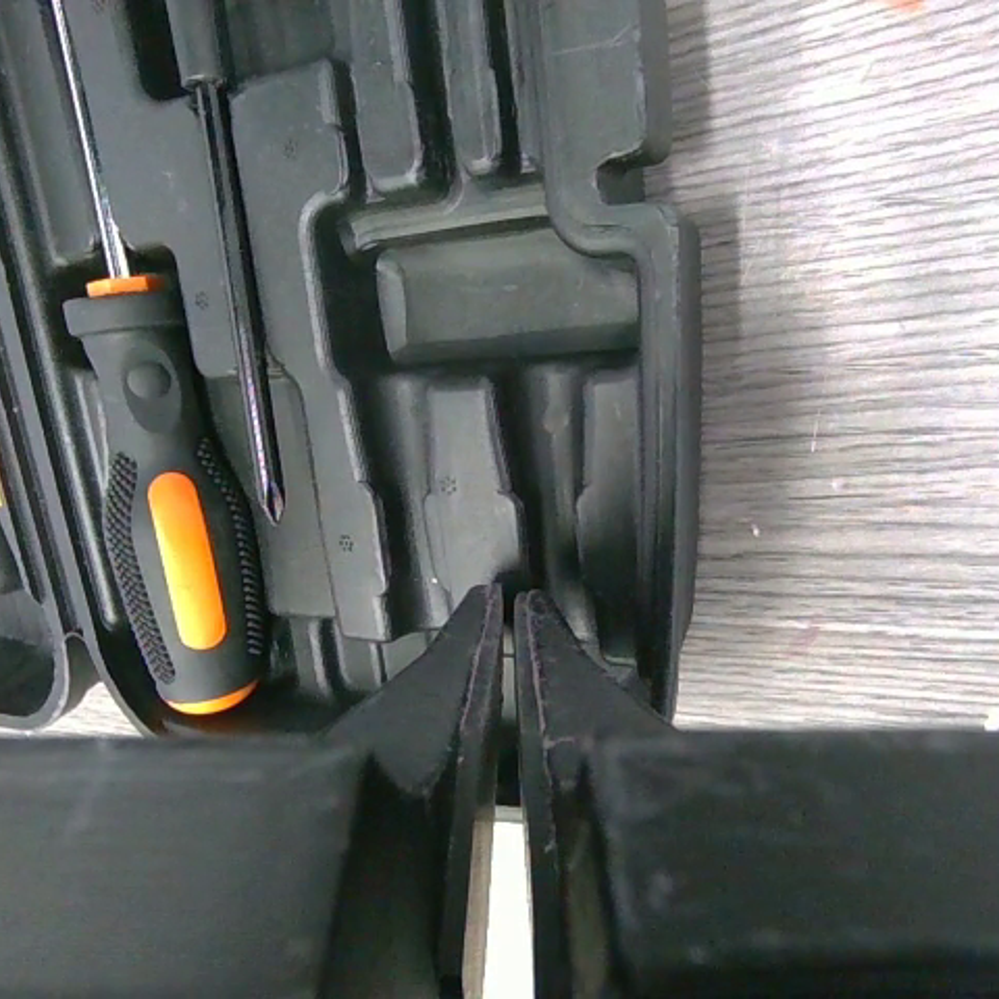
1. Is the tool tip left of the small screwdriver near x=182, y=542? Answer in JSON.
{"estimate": false}
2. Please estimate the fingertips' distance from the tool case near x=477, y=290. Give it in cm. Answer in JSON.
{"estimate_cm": 6.1}
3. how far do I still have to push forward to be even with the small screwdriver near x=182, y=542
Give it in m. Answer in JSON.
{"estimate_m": 0.025}
